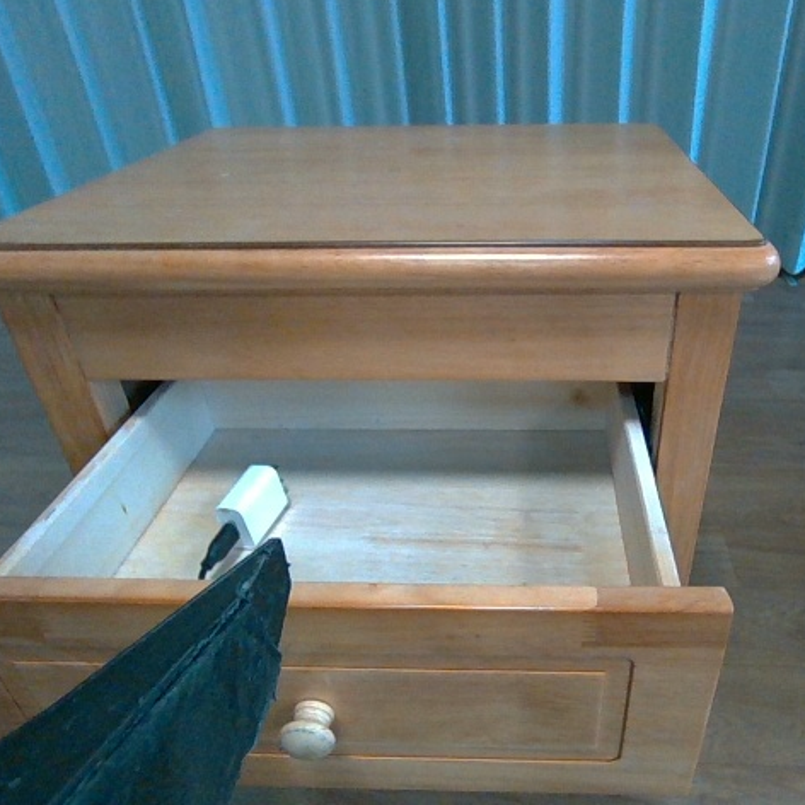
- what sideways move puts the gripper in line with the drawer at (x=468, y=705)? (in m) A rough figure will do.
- My estimate is 0.02 metres to the left.
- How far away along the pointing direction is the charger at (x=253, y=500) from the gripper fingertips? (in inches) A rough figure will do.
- 11 inches along the approach axis.
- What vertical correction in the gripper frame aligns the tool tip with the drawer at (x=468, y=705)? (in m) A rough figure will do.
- The gripper's vertical error to the drawer at (x=468, y=705), expressed in its own frame, is 0.20 metres down.
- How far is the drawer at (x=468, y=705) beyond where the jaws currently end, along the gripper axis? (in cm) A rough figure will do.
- The drawer at (x=468, y=705): 12 centimetres.
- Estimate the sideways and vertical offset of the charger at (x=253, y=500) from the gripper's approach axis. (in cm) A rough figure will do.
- Move 17 centimetres to the left and 21 centimetres down.
